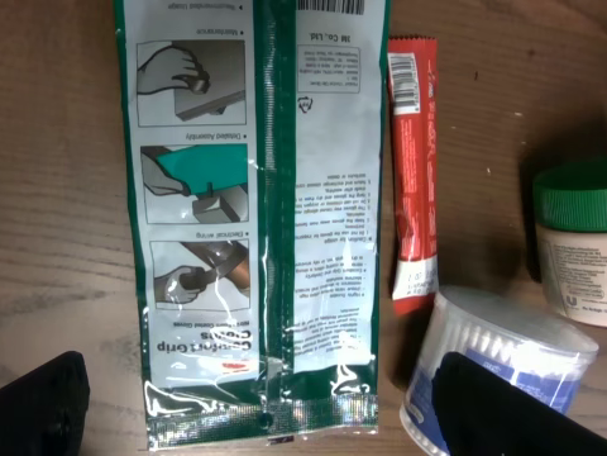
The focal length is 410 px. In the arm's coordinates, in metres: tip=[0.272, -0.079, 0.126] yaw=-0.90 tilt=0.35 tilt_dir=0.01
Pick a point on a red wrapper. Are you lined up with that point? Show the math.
Red wrapper: pixel (412, 51)
Where the gripper would land: (207, 252)
Error right in the image ≈ 0.113 m
Error up in the image ≈ 0.105 m
Image right, in the arm's axes = (cos(yaw), sin(yaw)) = (cos(-0.90), sin(-0.90)) = (0.622, -0.783)
Image up, in the arm's axes = (-sin(yaw), cos(yaw)) = (0.783, 0.622)
Move = error right × image right + error up × image up = 0.113 × (0.622, -0.783) + 0.105 × (0.783, 0.622) = (0.153, -0.023) m
New position = tip + move = (0.272, -0.079) + (0.153, -0.023) = (0.425, -0.102) m
Length of the move = √(0.153² + (-0.023)²) = 0.155 m
Lined up (within 0.02 m)? 0.155 ≥ 0.02, so no
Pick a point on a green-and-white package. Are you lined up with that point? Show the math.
Green-and-white package: pixel (254, 75)
Where the gripper would land: (207, 252)
Error right in the image ≈ 0.023 m
Error up in the image ≈ 0.085 m
Image right, in the arm's axes = (cos(yaw), sin(yaw)) = (cos(-0.90), sin(-0.90)) = (0.622, -0.783)
Image up, in the arm's axes = (-sin(yaw), cos(yaw)) = (0.783, 0.622)
Move = error right × image right + error up × image up = 0.023 × (0.622, -0.783) + 0.085 × (0.783, 0.622) = (0.081, 0.035) m
New position = tip + move = (0.272, -0.079) + (0.081, 0.035) = (0.353, -0.044) m
Length of the move = √(0.081² + 0.035²) = 0.088 m
Lined up (within 0.02 m)? 0.088 ≥ 0.02, so no
